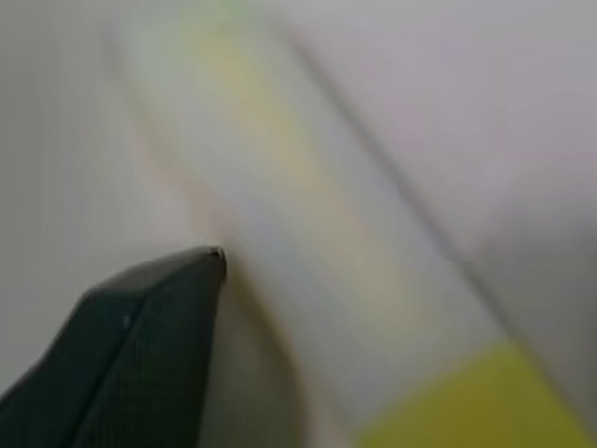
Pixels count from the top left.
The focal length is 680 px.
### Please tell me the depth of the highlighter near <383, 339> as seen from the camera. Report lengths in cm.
9.6 cm.

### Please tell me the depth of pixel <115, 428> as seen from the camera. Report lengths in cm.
6.7 cm.

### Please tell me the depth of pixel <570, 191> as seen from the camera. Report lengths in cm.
12.3 cm.

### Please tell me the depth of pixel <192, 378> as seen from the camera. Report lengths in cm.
8.5 cm.

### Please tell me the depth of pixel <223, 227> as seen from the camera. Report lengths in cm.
11.0 cm.

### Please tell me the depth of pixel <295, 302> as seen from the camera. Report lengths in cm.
10.1 cm.

